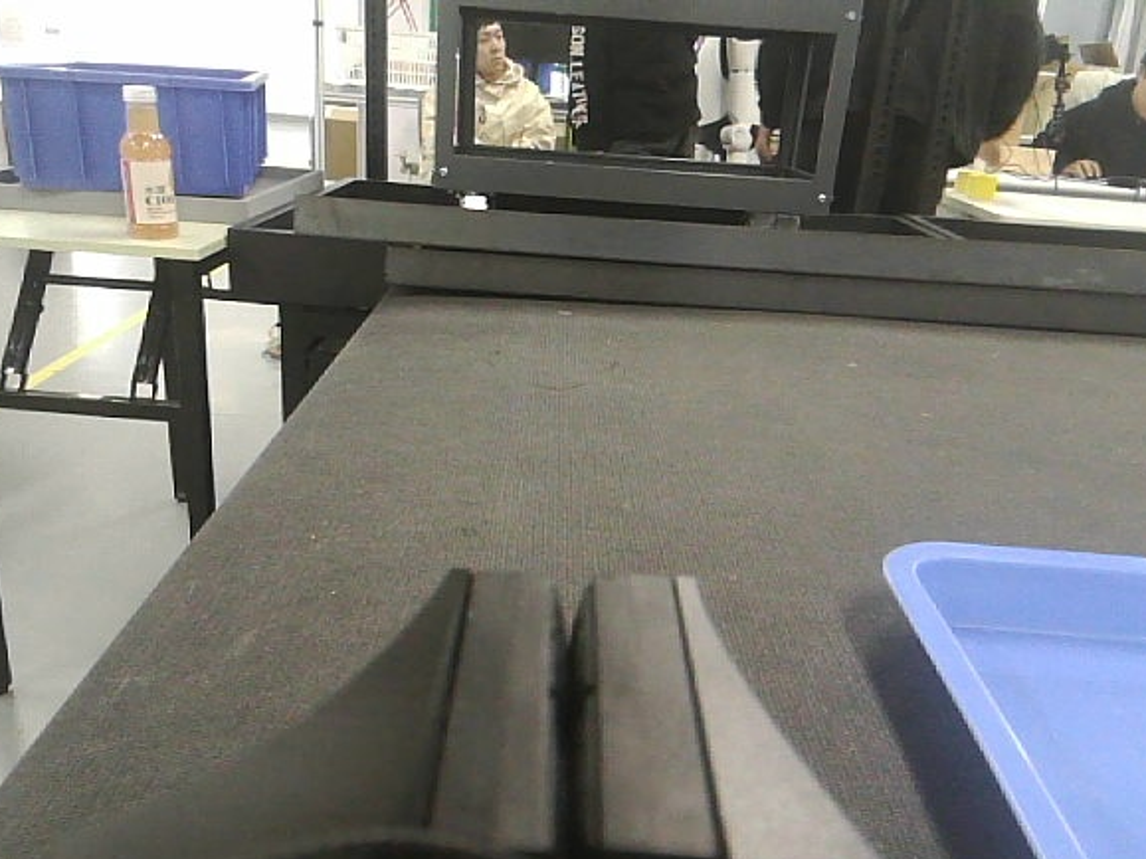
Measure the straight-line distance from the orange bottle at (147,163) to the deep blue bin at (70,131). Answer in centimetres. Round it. 14 cm
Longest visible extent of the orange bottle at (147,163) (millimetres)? 191 mm
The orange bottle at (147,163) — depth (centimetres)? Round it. 128 cm
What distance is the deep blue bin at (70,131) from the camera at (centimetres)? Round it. 131 cm
